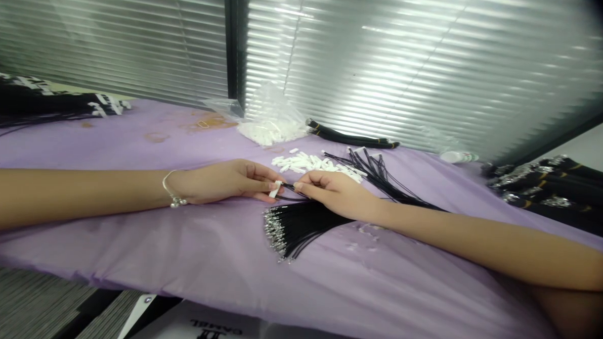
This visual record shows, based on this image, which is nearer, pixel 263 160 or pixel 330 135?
pixel 263 160

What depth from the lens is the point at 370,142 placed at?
57.8 centimetres

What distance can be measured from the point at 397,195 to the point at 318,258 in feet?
0.71

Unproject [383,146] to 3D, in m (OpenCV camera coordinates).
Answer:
(0.278, -0.106, 0.580)

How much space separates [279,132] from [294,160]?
0.536 ft

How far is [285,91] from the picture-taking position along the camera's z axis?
556 mm

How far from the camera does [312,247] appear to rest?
0.560 ft

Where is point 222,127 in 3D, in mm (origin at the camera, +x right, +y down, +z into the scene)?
(-227, -159, 443)

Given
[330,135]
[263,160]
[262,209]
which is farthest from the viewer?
[330,135]

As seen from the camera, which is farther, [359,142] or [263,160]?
[359,142]

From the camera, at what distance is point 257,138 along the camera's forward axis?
40.2 cm

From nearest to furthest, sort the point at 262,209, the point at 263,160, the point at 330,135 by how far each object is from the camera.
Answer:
1. the point at 262,209
2. the point at 263,160
3. the point at 330,135

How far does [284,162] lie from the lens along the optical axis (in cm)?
32.5

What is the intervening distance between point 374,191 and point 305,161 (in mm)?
150

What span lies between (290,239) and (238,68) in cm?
63.9

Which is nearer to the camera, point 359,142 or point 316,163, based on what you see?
point 316,163

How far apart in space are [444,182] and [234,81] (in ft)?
2.31

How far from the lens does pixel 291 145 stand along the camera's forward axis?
430 millimetres

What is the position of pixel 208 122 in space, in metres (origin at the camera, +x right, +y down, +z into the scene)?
(-0.280, -0.187, 0.461)

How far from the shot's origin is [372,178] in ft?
1.12

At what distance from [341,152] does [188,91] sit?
2.063 ft

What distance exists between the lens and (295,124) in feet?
1.71

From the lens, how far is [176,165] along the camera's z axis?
240 millimetres
